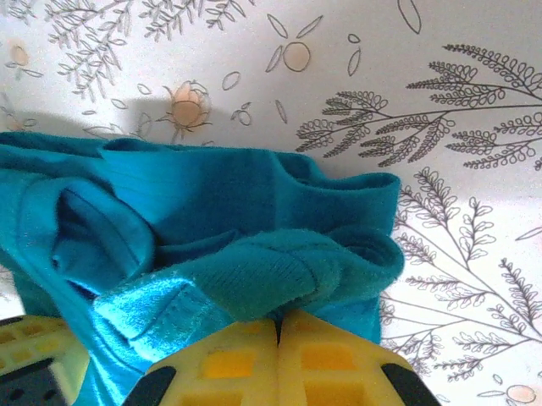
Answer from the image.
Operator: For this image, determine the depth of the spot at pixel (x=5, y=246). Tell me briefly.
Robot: The spot at pixel (x=5, y=246) appears at a camera distance of 13.5 cm.
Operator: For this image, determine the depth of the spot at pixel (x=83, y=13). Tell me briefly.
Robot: The spot at pixel (x=83, y=13) appears at a camera distance of 13.0 cm.
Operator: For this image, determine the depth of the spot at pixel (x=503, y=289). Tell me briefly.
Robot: The spot at pixel (x=503, y=289) appears at a camera distance of 11.2 cm.
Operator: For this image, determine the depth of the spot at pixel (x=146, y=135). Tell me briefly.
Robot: The spot at pixel (x=146, y=135) appears at a camera distance of 14.1 cm.
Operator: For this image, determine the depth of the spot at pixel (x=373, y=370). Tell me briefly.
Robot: The spot at pixel (x=373, y=370) appears at a camera distance of 6.1 cm.
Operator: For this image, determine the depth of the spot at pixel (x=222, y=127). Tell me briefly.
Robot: The spot at pixel (x=222, y=127) appears at a camera distance of 12.7 cm.
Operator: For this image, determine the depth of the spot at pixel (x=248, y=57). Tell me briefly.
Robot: The depth of the spot at pixel (x=248, y=57) is 11.4 cm.
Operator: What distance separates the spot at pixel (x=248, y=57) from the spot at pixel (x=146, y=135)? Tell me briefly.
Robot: The distance from the spot at pixel (x=248, y=57) to the spot at pixel (x=146, y=135) is 5.7 cm.
